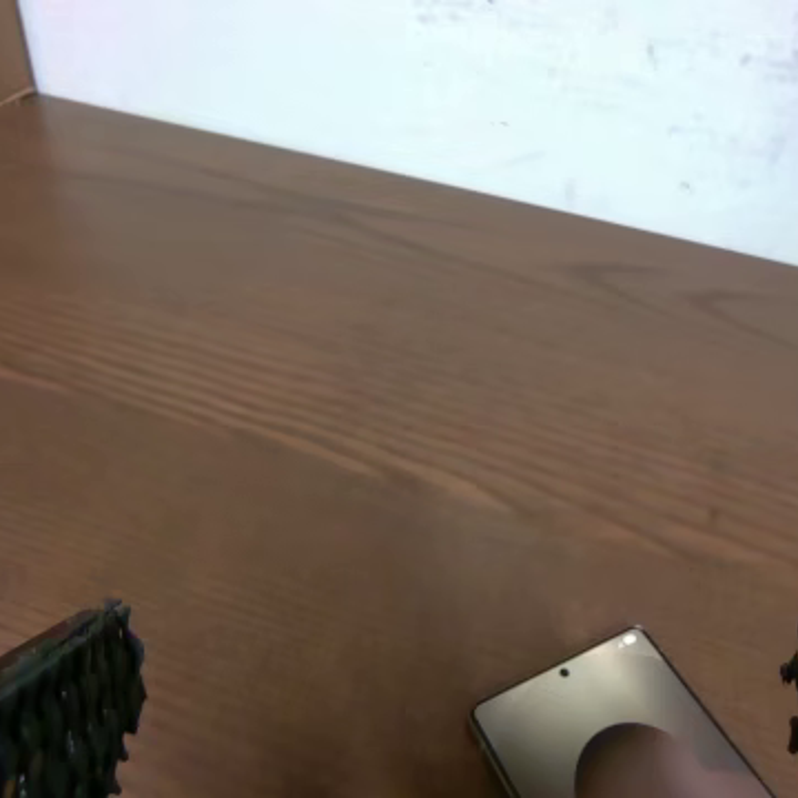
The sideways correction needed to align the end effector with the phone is 4.1 centimeters to the right.
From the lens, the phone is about 24.3 centimeters away.
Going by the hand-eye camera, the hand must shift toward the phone down.
